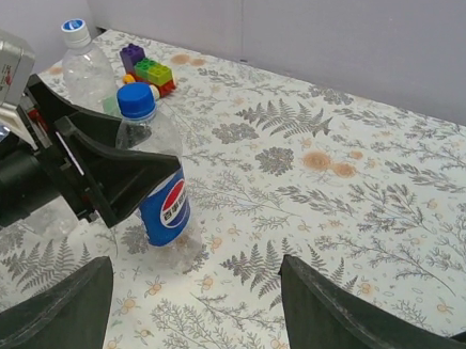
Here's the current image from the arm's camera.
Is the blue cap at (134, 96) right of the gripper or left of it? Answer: left
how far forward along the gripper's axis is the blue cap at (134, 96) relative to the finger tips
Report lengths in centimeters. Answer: ~21.1 centimetres
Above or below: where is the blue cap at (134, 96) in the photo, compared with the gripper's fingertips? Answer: above
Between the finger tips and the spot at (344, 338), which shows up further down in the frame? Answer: the spot at (344, 338)
